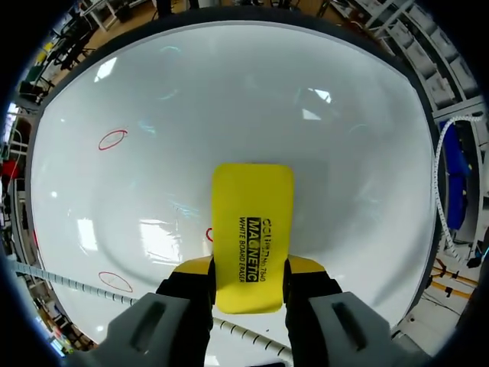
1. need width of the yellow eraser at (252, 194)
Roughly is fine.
4 centimetres
